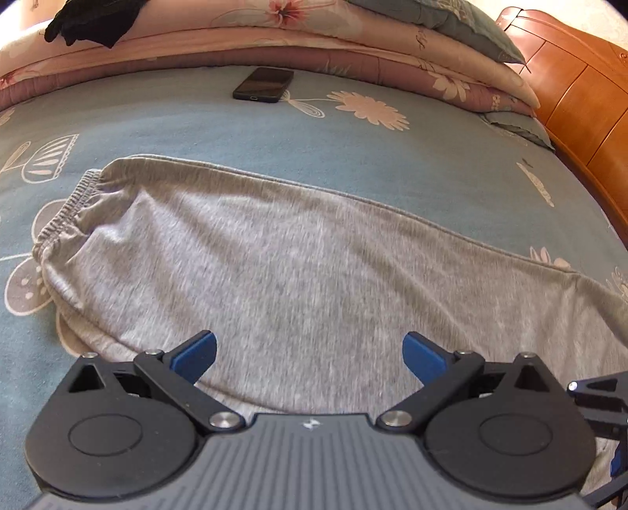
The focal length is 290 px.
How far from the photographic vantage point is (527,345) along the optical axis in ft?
0.72

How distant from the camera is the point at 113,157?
0.809 feet

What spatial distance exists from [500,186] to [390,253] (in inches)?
12.58

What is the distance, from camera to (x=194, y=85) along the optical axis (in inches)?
15.42

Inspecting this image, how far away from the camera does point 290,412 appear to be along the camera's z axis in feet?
0.49

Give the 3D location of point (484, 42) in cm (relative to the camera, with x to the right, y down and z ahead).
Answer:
(47.1, -61.2, 51.4)

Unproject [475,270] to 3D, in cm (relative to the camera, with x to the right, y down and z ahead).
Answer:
(16.4, 0.5, 26.1)

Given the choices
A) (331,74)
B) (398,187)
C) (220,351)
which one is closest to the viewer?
(220,351)

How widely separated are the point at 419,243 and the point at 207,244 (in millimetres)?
185

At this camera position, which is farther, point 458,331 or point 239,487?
point 458,331

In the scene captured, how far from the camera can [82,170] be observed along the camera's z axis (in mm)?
227

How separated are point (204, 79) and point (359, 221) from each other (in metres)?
0.41

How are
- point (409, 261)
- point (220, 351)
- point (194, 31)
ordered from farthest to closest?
point (194, 31)
point (409, 261)
point (220, 351)

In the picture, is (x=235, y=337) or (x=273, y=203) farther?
(x=273, y=203)

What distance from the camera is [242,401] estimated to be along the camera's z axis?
14.8 centimetres

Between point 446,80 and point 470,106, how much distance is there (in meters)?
0.12

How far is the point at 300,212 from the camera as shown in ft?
0.80

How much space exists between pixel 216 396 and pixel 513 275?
315mm

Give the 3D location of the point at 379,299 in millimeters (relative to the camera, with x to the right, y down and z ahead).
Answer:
(50, 25, 211)

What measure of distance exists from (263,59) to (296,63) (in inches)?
2.84

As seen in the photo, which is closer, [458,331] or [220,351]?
[220,351]

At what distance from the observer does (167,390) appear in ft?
0.23

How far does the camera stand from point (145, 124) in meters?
0.29
